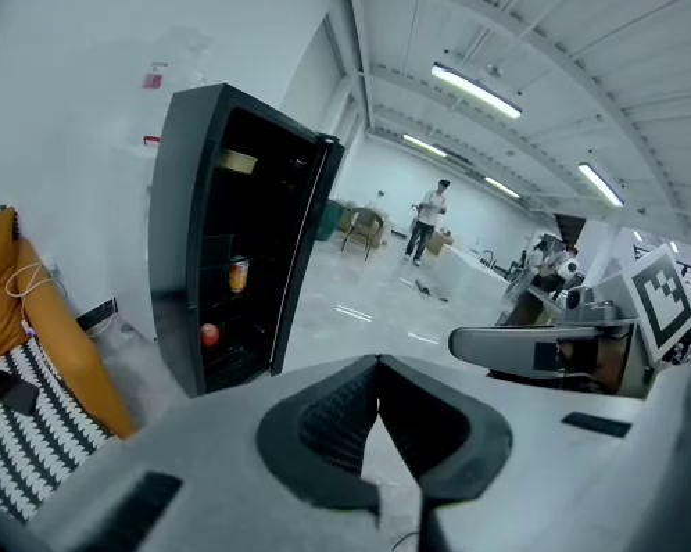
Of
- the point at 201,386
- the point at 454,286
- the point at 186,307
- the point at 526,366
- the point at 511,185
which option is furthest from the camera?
the point at 511,185

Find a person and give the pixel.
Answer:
[426,218]

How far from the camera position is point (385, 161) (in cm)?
436.0

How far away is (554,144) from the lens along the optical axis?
1870 mm

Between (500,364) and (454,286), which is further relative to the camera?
(454,286)

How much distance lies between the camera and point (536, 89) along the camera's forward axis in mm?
1177

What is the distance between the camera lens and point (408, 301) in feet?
7.446

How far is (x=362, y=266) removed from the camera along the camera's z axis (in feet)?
9.057

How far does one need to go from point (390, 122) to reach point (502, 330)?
541.2 centimetres

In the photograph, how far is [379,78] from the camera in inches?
97.21

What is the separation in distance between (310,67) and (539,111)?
296.5cm

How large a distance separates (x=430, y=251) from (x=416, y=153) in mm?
2391

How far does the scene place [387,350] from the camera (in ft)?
4.721

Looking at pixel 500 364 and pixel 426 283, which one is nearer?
pixel 500 364

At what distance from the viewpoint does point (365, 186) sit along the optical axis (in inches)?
179.57

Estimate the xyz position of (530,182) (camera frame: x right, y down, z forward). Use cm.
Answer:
(439.5, -217.3, 349.3)

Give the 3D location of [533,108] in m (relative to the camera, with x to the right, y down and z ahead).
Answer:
(2.367, -2.122, 1.498)

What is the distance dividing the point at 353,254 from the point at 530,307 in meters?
2.423
